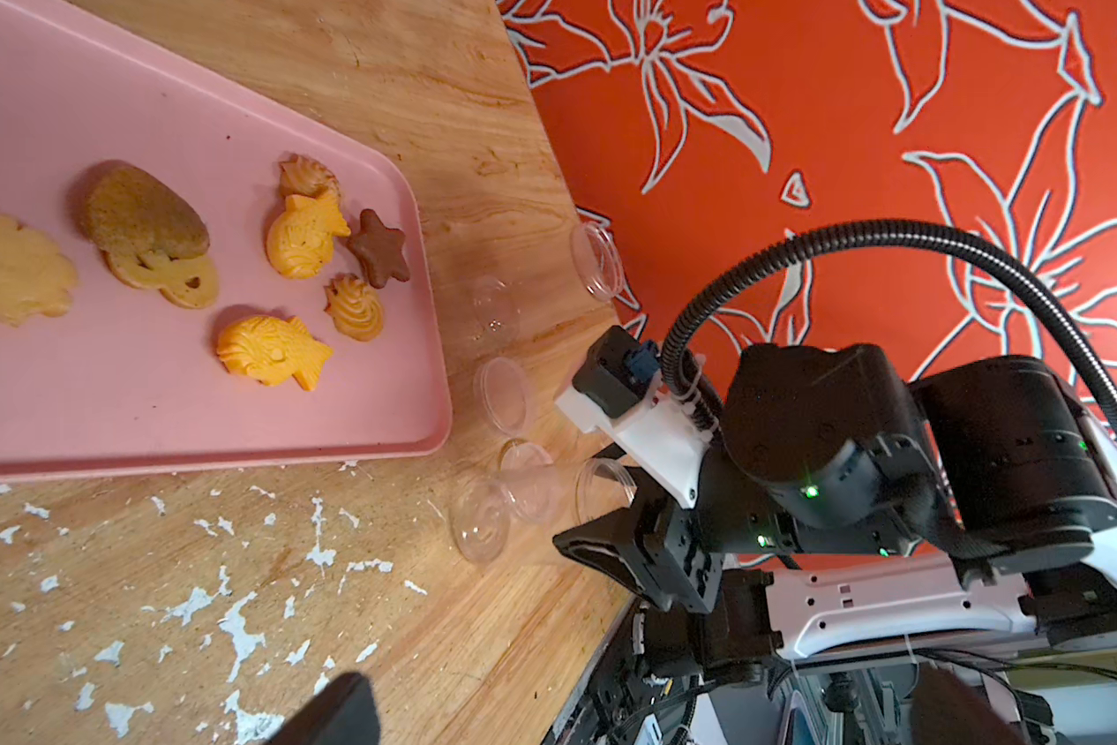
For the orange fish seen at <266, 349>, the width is 3.4 centimeters.
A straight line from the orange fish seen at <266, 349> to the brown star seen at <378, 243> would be 11.7 centimeters long.
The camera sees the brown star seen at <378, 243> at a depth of 41.2 centimeters.
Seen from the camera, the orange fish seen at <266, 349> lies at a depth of 32.2 centimeters.
